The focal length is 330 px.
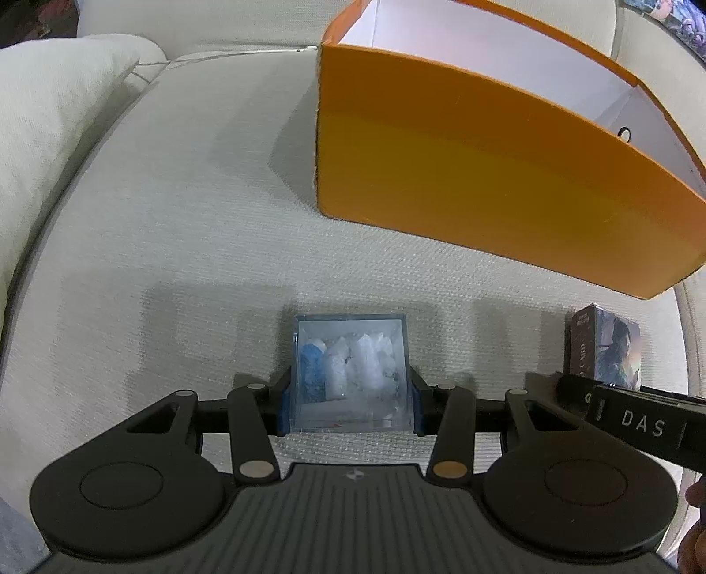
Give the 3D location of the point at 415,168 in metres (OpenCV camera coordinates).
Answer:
(0.029, -0.060, 0.151)

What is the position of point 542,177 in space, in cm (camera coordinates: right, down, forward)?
(9.0, -5.5, 13.3)

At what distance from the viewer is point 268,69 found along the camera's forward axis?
0.988 feet

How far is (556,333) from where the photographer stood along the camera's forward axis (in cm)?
17.9

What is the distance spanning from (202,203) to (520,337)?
0.733ft

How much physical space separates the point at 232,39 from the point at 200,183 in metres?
0.348

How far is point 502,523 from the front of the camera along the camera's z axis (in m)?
0.042

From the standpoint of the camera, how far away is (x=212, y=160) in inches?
8.71

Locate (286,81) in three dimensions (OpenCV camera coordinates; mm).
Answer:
(-73, -218, 283)

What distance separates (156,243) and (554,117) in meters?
0.234

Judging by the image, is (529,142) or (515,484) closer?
(515,484)

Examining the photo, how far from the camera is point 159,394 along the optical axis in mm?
144

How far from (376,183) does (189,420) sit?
14.2 cm

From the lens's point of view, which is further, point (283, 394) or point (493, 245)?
point (493, 245)

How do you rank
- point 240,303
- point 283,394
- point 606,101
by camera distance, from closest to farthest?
point 283,394 < point 240,303 < point 606,101

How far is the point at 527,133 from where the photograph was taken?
114 millimetres

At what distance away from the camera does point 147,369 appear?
149 millimetres

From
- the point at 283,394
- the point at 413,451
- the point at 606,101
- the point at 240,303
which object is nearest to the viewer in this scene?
the point at 283,394

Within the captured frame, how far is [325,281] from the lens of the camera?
7.07 inches

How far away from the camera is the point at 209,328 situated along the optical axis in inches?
6.39

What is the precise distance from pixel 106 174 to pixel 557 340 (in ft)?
1.251

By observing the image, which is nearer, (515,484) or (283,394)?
(515,484)

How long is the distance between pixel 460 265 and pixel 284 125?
18.1 centimetres
